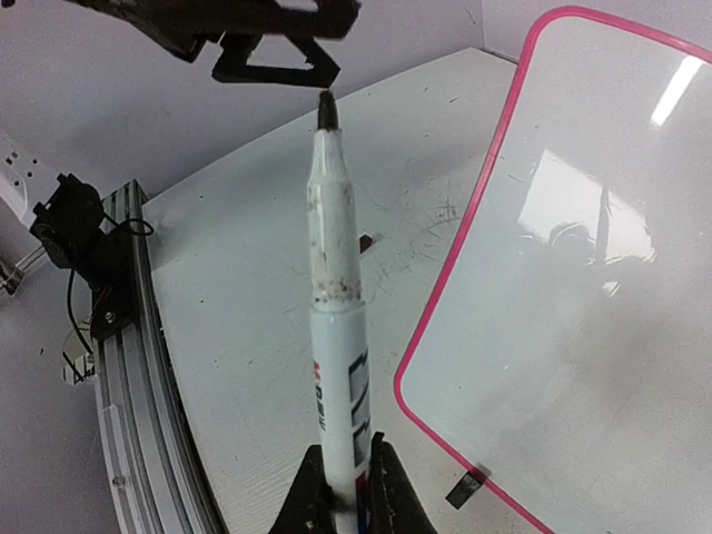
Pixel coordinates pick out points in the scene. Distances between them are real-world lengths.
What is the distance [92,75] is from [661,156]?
640mm

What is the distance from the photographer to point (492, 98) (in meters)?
0.538

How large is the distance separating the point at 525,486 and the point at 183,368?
1.082 ft

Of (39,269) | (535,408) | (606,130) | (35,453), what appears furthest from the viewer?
(39,269)

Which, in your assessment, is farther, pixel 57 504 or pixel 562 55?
pixel 57 504

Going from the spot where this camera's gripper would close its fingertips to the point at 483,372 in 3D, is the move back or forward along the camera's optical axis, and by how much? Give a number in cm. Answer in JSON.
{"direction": "forward", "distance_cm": 11.8}

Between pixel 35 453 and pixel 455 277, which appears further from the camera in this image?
pixel 35 453

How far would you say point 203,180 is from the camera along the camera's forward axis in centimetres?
57.3

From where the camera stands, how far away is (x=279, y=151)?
1.870ft

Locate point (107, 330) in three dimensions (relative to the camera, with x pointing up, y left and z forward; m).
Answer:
(-0.076, 0.286, 0.392)

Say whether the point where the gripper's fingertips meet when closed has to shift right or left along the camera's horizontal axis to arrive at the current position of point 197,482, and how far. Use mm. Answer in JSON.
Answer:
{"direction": "left", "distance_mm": 135}

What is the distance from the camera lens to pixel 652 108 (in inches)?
4.81

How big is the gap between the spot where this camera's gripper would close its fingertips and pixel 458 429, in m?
0.166

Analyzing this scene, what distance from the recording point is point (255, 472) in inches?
11.20

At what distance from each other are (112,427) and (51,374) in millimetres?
162

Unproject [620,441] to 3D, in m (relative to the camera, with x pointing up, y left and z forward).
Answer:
(-0.092, -0.145, 0.154)

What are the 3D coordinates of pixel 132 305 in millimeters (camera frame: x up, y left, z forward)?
(-46, 258, 411)

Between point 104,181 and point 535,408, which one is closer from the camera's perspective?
point 535,408

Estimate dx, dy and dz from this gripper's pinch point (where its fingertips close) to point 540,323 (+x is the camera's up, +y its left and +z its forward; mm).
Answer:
(22, -98, 88)

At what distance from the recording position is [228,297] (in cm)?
40.9

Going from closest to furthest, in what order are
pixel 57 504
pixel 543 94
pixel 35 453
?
pixel 543 94
pixel 57 504
pixel 35 453

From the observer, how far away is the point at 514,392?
199mm

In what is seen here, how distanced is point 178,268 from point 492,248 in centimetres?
39.5

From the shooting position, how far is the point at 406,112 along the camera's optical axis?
559 mm

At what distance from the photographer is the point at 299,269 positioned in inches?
16.17

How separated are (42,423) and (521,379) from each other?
1.687ft

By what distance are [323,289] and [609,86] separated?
168 mm
